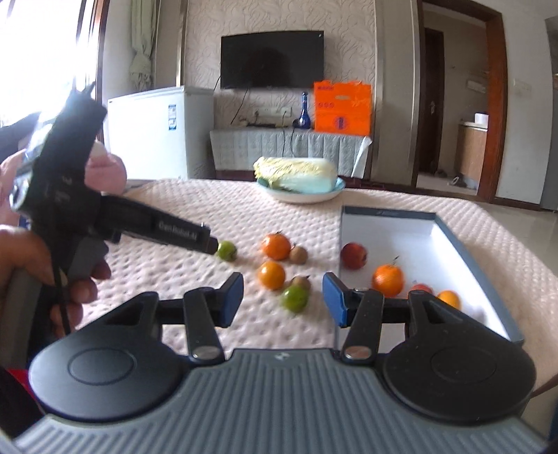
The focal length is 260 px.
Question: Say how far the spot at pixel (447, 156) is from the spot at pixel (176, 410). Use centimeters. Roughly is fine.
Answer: 386 centimeters.

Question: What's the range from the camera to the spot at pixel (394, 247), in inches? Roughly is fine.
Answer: 14 inches.

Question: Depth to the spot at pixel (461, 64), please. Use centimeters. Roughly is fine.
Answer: 246 centimeters.

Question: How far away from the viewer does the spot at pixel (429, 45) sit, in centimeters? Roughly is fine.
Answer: 251 centimeters.

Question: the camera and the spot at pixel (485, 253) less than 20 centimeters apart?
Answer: Nope.

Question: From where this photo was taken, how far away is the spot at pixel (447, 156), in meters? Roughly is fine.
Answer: 3.01 meters.

